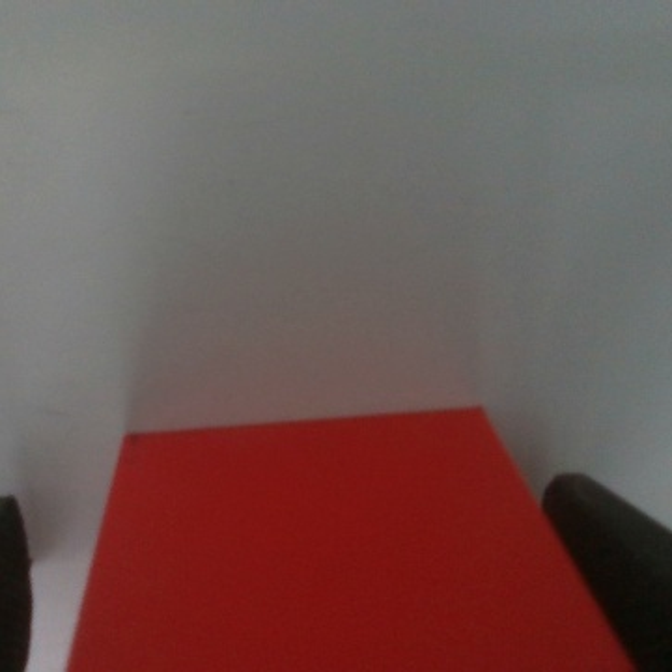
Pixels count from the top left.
The off-center distance of the red cube at <333, 549> from the gripper centerline is 0.002 meters to the right.
